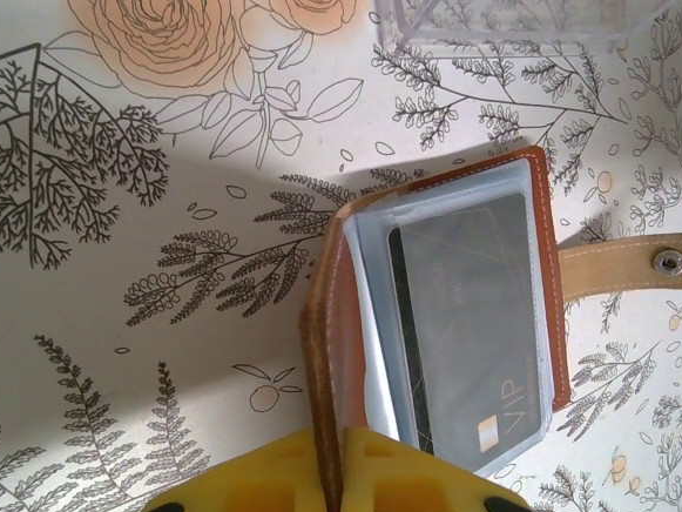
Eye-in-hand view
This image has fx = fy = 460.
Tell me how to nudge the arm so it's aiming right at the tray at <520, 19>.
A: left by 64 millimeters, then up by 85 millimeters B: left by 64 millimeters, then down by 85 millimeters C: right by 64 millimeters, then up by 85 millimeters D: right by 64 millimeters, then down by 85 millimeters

C: right by 64 millimeters, then up by 85 millimeters

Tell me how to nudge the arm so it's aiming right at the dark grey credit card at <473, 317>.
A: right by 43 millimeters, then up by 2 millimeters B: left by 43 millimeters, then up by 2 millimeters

A: right by 43 millimeters, then up by 2 millimeters

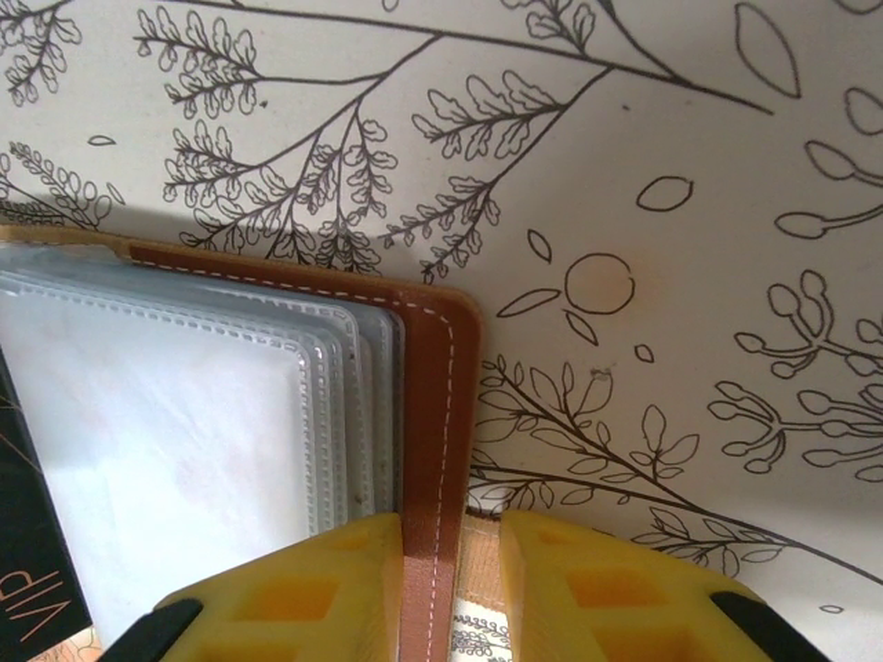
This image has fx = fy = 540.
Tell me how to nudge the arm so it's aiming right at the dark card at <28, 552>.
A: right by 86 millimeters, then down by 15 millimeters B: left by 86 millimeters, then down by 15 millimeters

B: left by 86 millimeters, then down by 15 millimeters

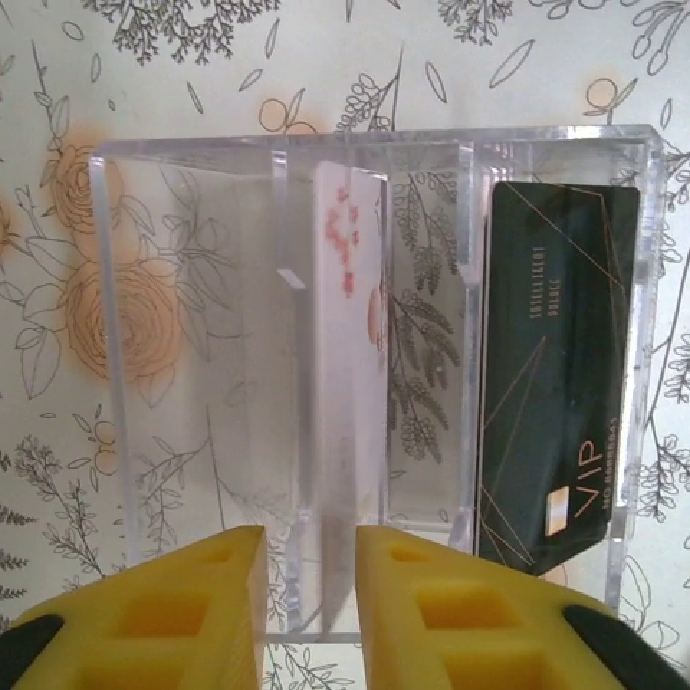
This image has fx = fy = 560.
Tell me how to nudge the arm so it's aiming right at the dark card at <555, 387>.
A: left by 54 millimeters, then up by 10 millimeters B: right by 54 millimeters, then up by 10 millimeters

B: right by 54 millimeters, then up by 10 millimeters

